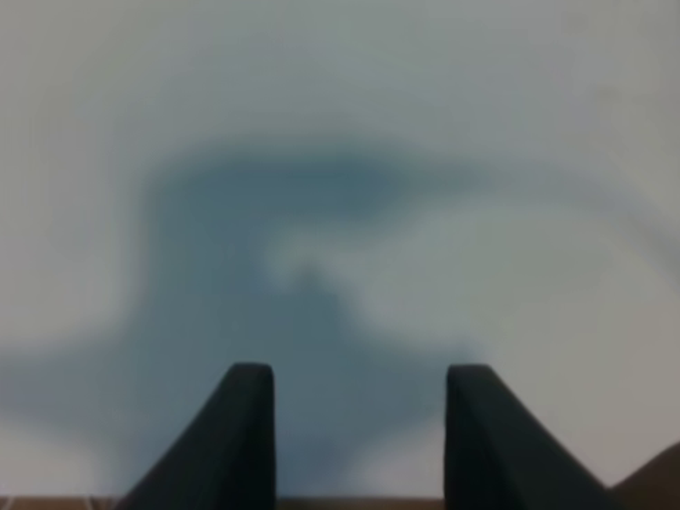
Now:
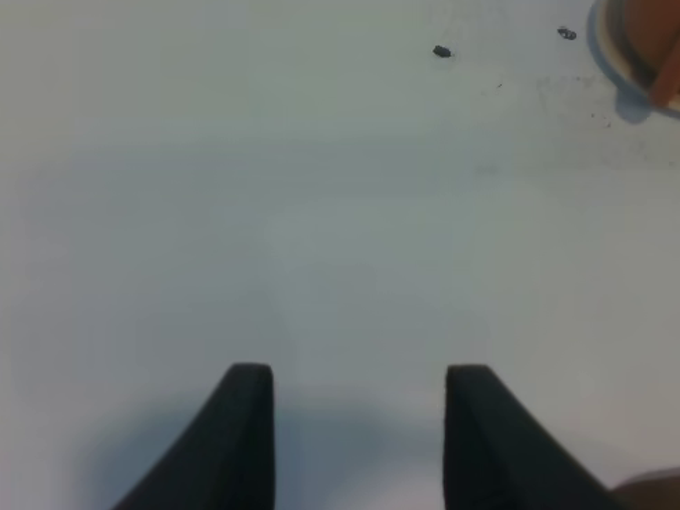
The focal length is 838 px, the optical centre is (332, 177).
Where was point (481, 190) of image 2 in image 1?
[594, 112]
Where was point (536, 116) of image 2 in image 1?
[669, 35]
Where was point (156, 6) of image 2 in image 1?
out of view
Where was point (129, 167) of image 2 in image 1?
[228, 37]
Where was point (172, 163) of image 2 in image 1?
[272, 38]
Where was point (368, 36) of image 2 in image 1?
out of view
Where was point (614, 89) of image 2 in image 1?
out of view
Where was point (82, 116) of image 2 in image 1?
out of view
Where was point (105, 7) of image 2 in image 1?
out of view
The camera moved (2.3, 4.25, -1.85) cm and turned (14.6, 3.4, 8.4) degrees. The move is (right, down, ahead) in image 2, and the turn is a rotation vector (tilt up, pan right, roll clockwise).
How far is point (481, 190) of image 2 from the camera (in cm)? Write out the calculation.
Same point in image 1: (594, 112)
Lens distortion: small
Corrected for the turn = (594, 112) rotated by (-14.6, -3.4, -8.4) degrees = (545, 292)
Shift in y = 292 − 190 = 102 px
Pixels from centre = 292 − 177 = 115 px
Depth = (focal length × move down − pixels from centre × move ahead) / shift = (838 × 4.25 − 115 × (-1.85)) / 102 = (3561.5 − (-212.75)) / 102 = 3774.25 / 102 = 37.0 cm
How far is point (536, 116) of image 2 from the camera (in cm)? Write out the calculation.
Same point in image 1: (669, 35)
Lens distortion: small
Corrected for the turn = (669, 35) rotated by (-14.6, -3.4, -8.4) degrees = (599, 208)
Shift in y = 208 − 116 = 92 px
Pixels from centre = 208 − 177 = 31 px
Depth = (focal length × move down − pixels from centre × move ahead) / shift = (838 × 4.25 − 31 × (-1.85)) / 92 = (3561.5 − (-57.35)) / 92 = 3618.85 / 92 = 39.3 cm
